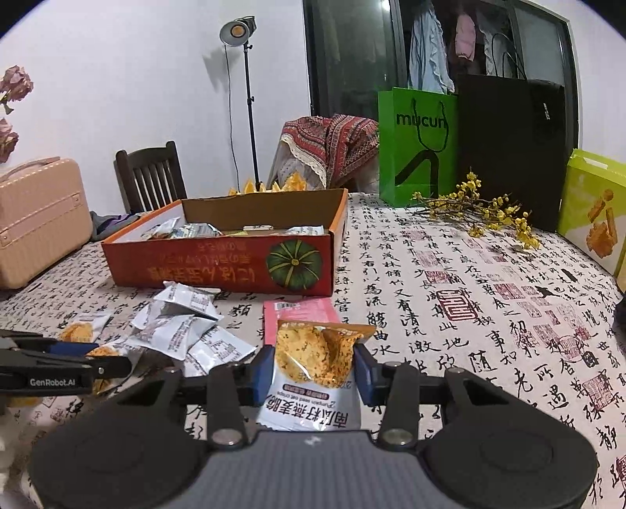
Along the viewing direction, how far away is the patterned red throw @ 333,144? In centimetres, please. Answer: Around 111.2 cm.
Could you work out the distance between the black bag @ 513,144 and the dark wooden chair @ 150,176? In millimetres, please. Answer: Around 1236 mm.
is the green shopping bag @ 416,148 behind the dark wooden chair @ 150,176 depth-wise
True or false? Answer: False.
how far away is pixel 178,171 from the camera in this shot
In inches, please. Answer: Around 46.6 in.
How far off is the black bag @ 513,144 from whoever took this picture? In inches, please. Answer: Around 17.6 in.
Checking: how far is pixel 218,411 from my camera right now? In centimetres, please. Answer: Around 6.6 cm.
